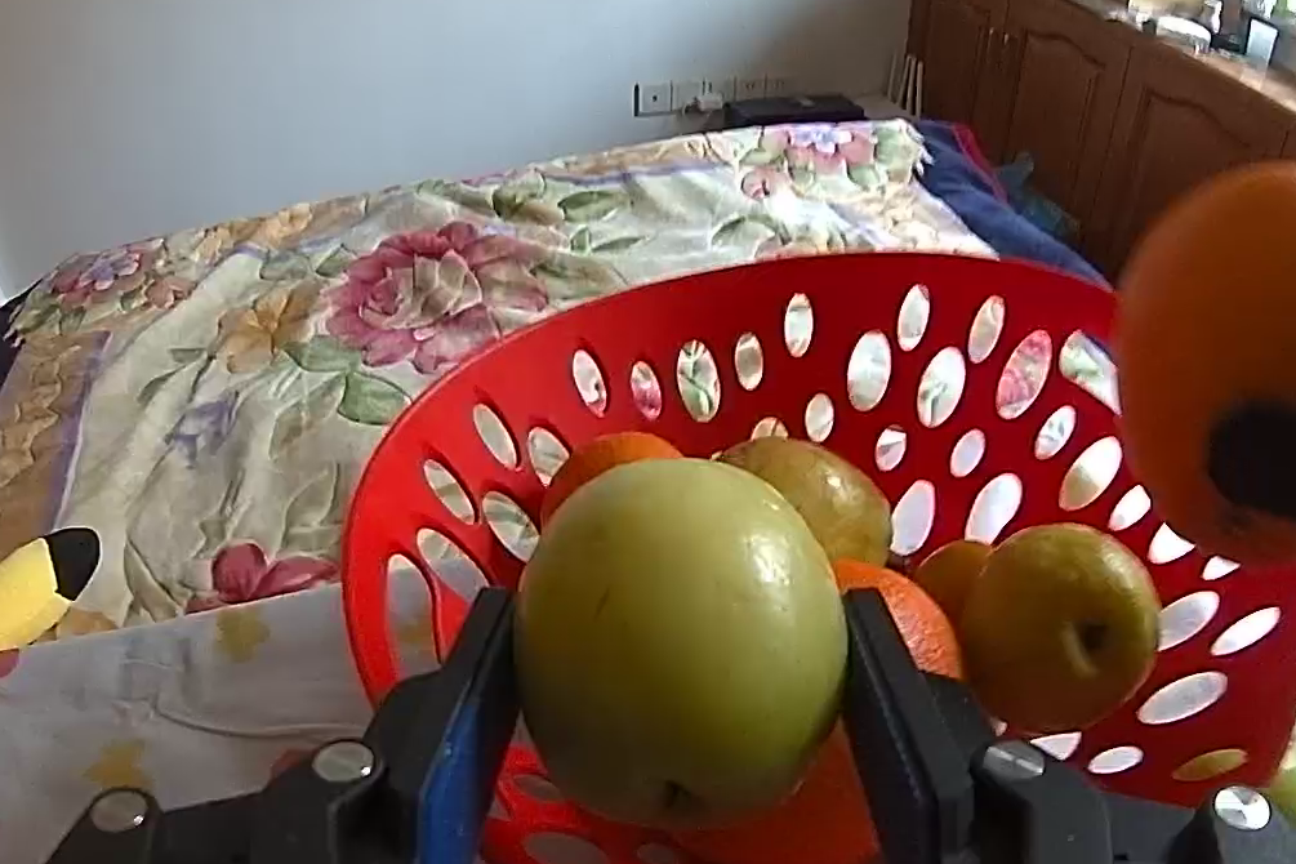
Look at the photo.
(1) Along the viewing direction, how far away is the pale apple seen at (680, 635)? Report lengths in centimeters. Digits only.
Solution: 9.1
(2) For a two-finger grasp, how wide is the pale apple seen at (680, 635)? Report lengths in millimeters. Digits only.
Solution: 43
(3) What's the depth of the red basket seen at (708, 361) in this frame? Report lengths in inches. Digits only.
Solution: 11.0
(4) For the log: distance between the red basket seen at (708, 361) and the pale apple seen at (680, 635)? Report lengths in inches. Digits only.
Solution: 7.6
